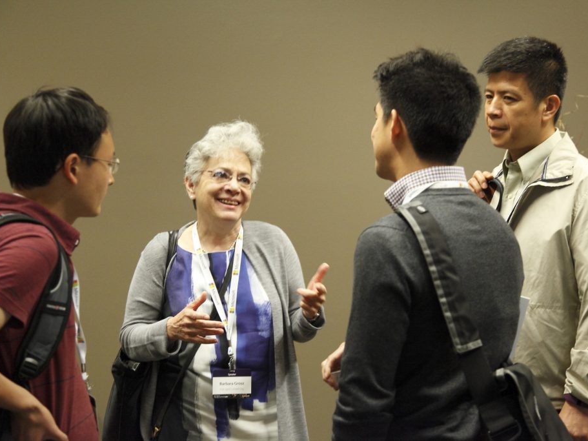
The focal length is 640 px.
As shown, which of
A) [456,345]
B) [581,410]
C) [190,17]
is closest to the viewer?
[456,345]

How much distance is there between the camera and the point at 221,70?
145 inches

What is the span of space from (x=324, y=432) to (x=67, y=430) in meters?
2.49

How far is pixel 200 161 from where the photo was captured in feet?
8.11

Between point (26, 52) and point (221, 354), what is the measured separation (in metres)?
2.29

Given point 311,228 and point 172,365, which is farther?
point 311,228

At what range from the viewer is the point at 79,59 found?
3598 mm

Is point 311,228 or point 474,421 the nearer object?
point 474,421

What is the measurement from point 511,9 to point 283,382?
8.82 ft

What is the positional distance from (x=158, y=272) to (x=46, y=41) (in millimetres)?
1924

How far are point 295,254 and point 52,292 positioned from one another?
1.21m

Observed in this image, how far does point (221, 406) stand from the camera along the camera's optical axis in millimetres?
2196

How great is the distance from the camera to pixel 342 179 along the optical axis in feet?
12.3

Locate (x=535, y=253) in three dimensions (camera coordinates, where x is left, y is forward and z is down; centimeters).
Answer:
(-78, 206, 11)

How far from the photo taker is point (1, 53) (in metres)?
3.57

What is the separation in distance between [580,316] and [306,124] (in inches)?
81.9

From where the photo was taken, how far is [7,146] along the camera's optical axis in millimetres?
1519

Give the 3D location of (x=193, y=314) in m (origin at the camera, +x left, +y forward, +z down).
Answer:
(0.32, 2.06, 0.30)

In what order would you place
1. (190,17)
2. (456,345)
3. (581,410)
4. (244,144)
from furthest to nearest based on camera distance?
1. (190,17)
2. (244,144)
3. (581,410)
4. (456,345)

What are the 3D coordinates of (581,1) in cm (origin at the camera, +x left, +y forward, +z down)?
(-170, 378, -129)

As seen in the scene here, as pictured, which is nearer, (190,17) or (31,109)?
(31,109)

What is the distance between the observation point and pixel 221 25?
3671mm

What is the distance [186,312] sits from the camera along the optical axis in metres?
2.07
